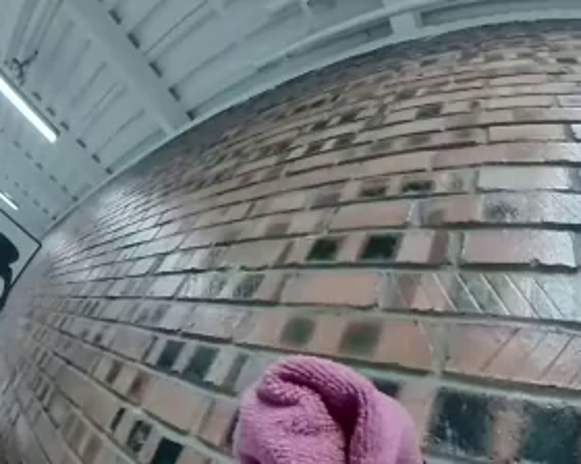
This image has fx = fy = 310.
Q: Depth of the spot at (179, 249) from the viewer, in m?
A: I'd say 0.660 m.
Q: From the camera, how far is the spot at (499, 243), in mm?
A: The depth is 279 mm.
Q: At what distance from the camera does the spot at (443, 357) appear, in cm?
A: The camera is 22.1 cm from the spot at (443, 357).
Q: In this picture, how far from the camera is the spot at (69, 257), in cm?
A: That's 144.0 cm.
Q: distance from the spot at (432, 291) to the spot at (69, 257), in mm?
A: Estimated: 1683 mm.
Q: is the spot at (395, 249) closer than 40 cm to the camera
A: Yes.
